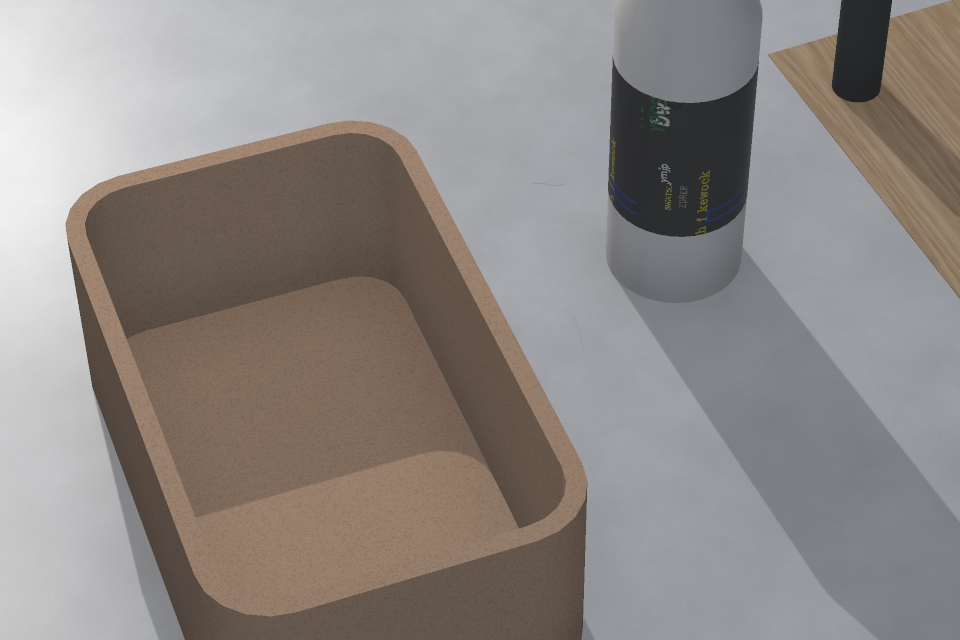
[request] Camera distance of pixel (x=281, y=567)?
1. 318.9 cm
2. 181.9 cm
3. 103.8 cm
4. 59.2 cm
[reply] 3
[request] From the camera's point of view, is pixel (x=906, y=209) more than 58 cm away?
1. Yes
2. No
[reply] 1
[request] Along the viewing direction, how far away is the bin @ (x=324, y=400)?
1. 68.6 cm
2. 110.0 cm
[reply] 2
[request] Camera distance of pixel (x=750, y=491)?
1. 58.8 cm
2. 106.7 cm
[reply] 2
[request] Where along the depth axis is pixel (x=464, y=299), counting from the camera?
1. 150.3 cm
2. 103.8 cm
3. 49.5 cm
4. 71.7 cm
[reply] 2
